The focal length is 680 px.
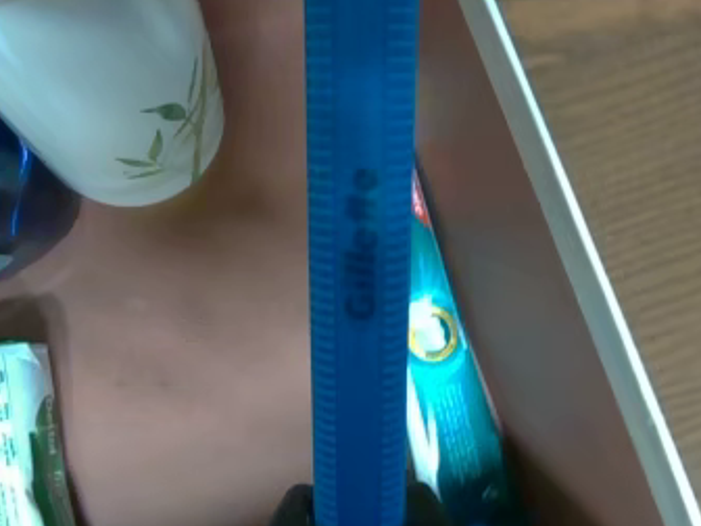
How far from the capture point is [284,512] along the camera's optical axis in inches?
3.07

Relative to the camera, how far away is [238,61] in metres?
0.214

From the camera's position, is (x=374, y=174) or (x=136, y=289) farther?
(x=136, y=289)

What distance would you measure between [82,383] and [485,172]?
0.423 ft

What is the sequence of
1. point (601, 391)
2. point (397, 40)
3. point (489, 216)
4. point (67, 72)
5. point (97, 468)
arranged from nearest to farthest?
point (397, 40)
point (67, 72)
point (601, 391)
point (489, 216)
point (97, 468)

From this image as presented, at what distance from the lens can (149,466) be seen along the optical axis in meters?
0.195

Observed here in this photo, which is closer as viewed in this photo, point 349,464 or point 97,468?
point 349,464

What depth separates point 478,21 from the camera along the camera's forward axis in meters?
0.131

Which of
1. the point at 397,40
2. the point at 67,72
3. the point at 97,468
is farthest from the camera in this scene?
the point at 97,468

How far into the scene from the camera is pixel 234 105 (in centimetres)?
21.2

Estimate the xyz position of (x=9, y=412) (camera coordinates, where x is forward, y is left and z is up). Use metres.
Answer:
(0.166, 0.085, -0.037)

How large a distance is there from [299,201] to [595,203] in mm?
99

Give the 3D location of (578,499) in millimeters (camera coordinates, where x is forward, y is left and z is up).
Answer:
(165, -56, -58)

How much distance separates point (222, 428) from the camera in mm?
199

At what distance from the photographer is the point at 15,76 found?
0.310 feet

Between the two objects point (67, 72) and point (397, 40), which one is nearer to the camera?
point (397, 40)

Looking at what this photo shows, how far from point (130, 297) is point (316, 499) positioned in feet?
0.461

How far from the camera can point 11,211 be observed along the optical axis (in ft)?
0.531

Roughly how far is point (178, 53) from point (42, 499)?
120 millimetres

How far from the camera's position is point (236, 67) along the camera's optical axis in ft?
0.700

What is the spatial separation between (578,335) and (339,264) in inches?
3.36

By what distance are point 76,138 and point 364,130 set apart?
75mm

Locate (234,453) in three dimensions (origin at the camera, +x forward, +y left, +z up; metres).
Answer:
(0.198, 0.034, -0.056)
